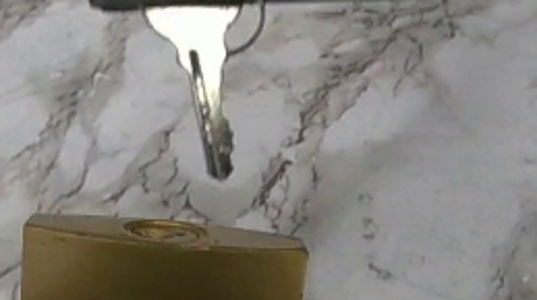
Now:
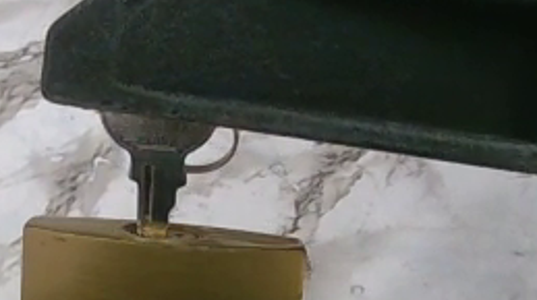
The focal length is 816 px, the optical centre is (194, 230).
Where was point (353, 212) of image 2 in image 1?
[359, 123]
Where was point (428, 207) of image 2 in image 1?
[436, 118]
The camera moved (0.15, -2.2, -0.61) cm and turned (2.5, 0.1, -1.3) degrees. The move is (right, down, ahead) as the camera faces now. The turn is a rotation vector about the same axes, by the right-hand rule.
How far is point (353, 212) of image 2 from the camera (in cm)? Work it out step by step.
Same point in image 1: (359, 123)
Lens distortion: small
Without the rotation = (359, 123) rotated by (-2.5, -0.1, 1.3) degrees = (359, 163)
Parallax in y = 163 - 212 = -49 px
Pixels from centre = 163 - 230 = -67 px
Depth = (focal length · move down - pixels from centre · move ahead) / parallax = (816 · (-2.2) - (-67) · (-0.61)) / (-49) = (-1795.2 - 40.87) / (-49) = -1836.07 / (-49) = 37.5 cm
